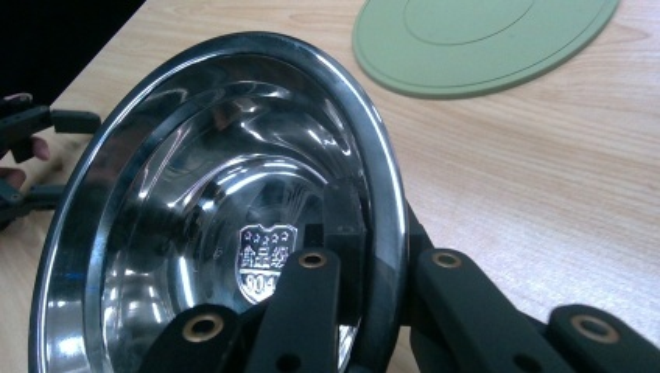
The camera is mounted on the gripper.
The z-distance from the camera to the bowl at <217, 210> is 17.3 centimeters.
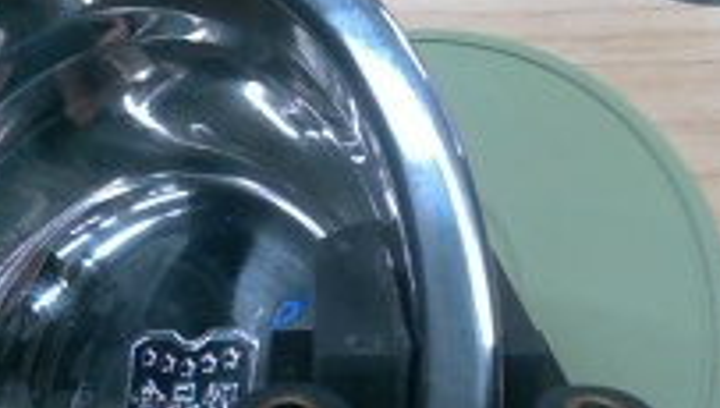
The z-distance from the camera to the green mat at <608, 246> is 15.6 centimeters.
